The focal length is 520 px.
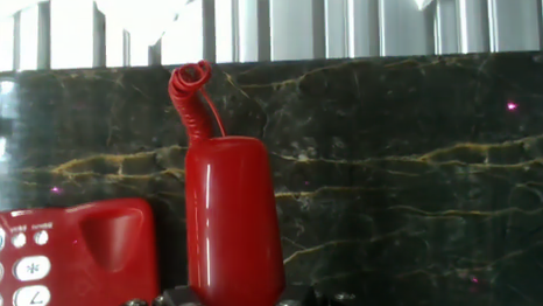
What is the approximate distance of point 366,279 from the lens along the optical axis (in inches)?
14.45

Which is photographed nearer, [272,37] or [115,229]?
[115,229]

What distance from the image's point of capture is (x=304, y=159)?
37.1 cm

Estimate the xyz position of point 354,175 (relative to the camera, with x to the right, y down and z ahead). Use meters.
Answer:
(0.058, 0.016, 0.371)

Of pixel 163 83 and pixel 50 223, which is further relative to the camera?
pixel 163 83

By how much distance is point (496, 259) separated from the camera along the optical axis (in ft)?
1.21

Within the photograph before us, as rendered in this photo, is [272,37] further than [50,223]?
Yes

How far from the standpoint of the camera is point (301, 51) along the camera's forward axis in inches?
14.87

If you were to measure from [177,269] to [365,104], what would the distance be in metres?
0.17

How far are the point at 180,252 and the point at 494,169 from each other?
0.741ft

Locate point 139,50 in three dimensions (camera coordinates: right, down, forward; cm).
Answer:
(-9.5, -7.3, 37.4)

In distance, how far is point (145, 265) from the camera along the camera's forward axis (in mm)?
336

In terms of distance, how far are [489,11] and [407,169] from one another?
0.13 meters

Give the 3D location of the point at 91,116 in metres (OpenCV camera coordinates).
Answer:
(-0.128, -0.026, 0.369)

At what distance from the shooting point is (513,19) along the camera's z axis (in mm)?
383

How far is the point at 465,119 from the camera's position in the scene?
37.6 centimetres

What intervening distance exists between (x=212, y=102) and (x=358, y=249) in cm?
14.5

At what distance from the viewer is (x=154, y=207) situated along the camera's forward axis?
36.6 cm

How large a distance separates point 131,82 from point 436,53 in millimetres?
218

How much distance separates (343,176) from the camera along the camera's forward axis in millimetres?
371

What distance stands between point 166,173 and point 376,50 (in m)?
0.17
